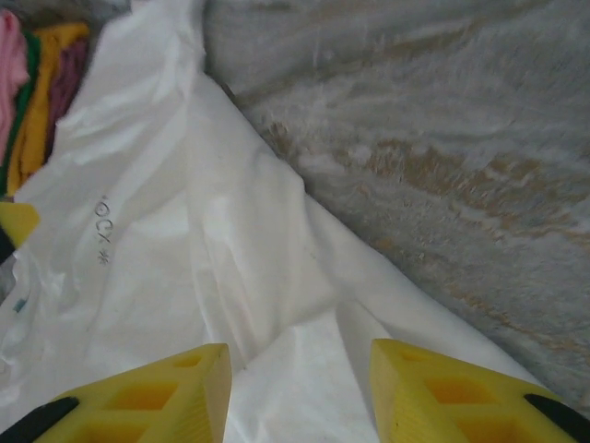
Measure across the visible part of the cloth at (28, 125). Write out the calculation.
True size ≈ 21.1 cm
Edges: (7, 187), (64, 25)
Size in pixels = √((64 - 7)² + (187 - 25)²) = 172 px
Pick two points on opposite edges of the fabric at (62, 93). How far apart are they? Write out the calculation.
True size ≈ 15.0 cm
Edges: (44, 155), (78, 41)
Size in pixels = √((78 - 44)² + (155 - 41)²) = 119 px
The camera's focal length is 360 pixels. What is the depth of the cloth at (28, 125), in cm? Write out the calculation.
Distance = focal length · true size / size in pixels = 360 · 21.1 / 172 = 44.2 cm
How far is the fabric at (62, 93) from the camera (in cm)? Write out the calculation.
Distance = focal length · true size / size in pixels = 360 · 15.0 / 119 = 45.4 cm
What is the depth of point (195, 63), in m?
0.329
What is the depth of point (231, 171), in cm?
25.5
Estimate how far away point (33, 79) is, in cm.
41.9
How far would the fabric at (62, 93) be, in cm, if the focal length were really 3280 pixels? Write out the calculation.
Distance = focal length · true size / size in pixels = 3280 · 15.0 / 119 = 413.4 cm
